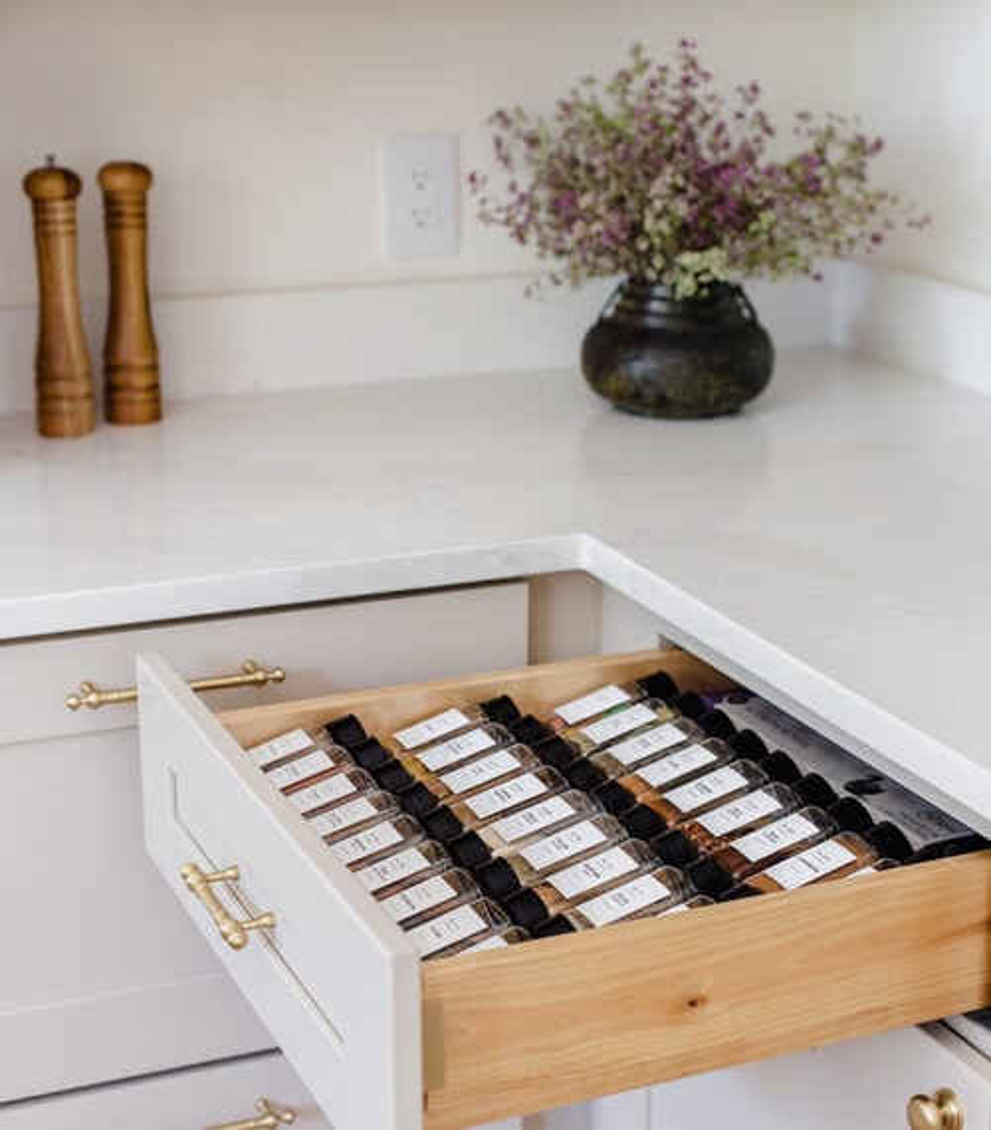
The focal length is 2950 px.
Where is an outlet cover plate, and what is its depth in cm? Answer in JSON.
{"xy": [421, 195], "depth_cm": 277.2}
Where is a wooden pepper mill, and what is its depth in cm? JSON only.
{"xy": [60, 308], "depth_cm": 253.1}
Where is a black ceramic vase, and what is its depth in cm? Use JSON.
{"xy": [676, 351], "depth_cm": 258.1}
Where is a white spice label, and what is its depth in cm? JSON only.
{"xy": [811, 865], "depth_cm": 196.1}
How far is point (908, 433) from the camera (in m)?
2.585
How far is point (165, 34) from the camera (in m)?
2.643
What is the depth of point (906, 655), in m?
2.036
